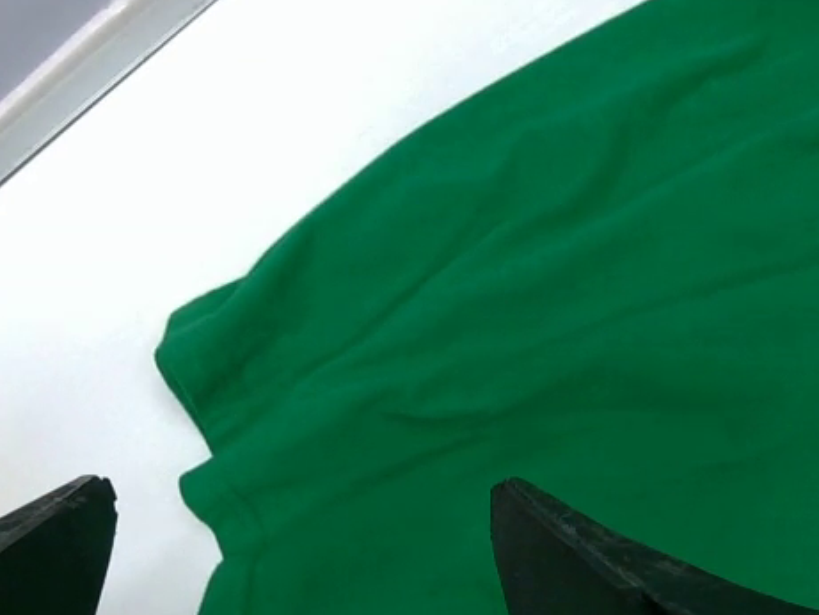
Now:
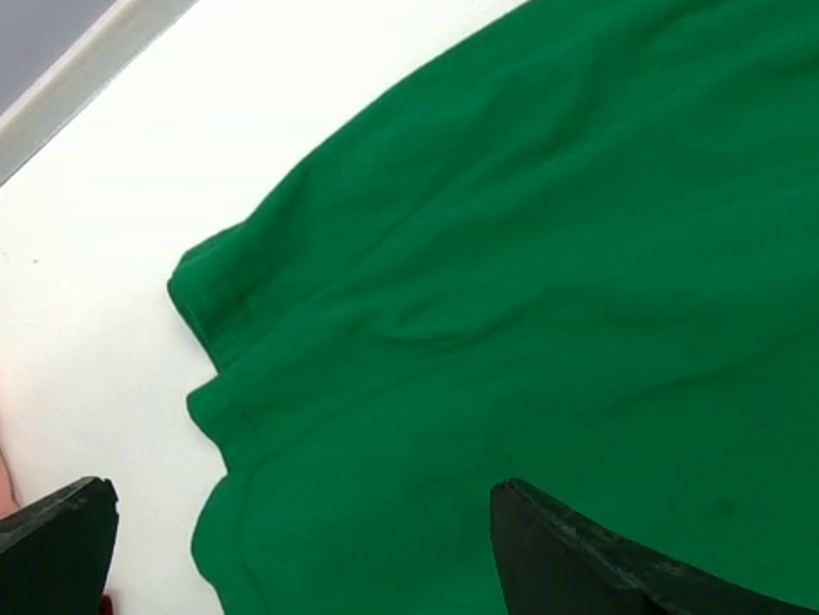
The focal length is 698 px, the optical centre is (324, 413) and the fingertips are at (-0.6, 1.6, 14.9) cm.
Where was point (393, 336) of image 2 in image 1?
[410, 414]
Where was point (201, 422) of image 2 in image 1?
[195, 505]
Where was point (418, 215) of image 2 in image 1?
[434, 282]
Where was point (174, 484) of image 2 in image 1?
[166, 574]
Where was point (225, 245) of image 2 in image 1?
[223, 310]
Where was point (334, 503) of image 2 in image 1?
[348, 595]
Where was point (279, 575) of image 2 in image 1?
out of view
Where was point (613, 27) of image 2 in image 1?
[640, 86]
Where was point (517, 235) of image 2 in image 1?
[543, 306]
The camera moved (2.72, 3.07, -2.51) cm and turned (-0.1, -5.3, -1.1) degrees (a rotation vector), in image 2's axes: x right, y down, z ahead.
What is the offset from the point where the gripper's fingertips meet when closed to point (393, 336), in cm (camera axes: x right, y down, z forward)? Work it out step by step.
Match in image 1: (410, 414)
Lens distortion: small
With the camera's turn undone = (410, 414) rotated by (0.1, 5.3, 1.1) degrees = (476, 415)
Shift in x = 476 - 393 = 83 px
Pixels from centre = 476 - 324 = 152 px
Depth = (focal length × move right - pixels from centre × move ahead) / shift = (698 × 2.72 - 152 × (-2.51)) / 83 = (1898.56 - (-381.52)) / 83 = 2280.08 / 83 = 27.5 cm
Right of the camera = (x - centre x) × depth / focal length = (393 - 324) × 27.5 / 698 = 2.7 cm
Down from the camera = (y - centre y) × depth / focal length = (336 - 413) × 27.5 / 698 = -3.0 cm
Offset = (right, down, depth) - fingertips = (2.7, -3.0, 27.5) - (-0.6, 1.6, 14.9) = (3.3, -4.6, 12.6) cm
Between the fingers? no
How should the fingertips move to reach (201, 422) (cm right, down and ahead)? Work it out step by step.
Match in image 1: (195, 505)
Lens distortion: small
With the camera's turn undone = (195, 505) rotated by (0.1, 5.3, 1.1) degrees = (259, 501)
Shift in y = 501 - 422 = 79 px
Pixels from centre = 501 - 413 = 88 px
Depth = (focal length × move down - pixels from centre × move ahead) / shift = (698 × 3.07 - 88 × (-2.51)) / 79 = (2142.86 - (-220.88)) / 79 = 2363.74 / 79 = 29.9 cm
Right of the camera = (x - centre x) × depth / focal length = (201 - 324) × 29.9 / 698 = -5.3 cm
Down from the camera = (y - centre y) × depth / focal length = (422 - 413) × 29.9 / 698 = 0.4 cm
Offset = (right, down, depth) - fingertips = (-5.3, 0.4, 29.9) - (-0.6, 1.6, 14.9) = (-4.7, -1.2, 15.0) cm
Between the fingers? no
